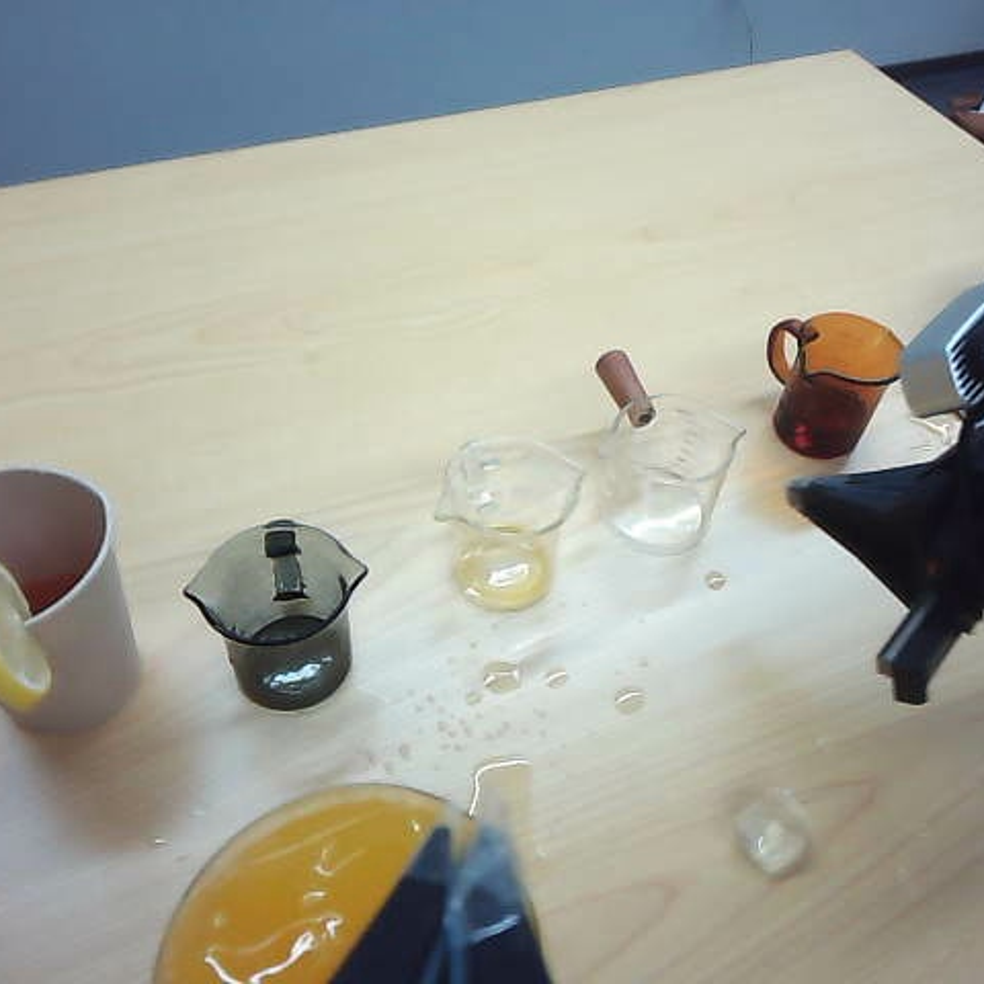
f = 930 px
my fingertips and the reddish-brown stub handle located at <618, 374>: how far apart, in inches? ~16.4 in
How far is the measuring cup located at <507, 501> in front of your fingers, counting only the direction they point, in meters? ~0.359 m
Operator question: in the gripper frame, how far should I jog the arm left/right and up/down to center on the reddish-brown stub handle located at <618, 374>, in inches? 1.6 in to the right, 4.1 in down
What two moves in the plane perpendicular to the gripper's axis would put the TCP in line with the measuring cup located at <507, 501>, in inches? 0.7 in to the left, 6.3 in down
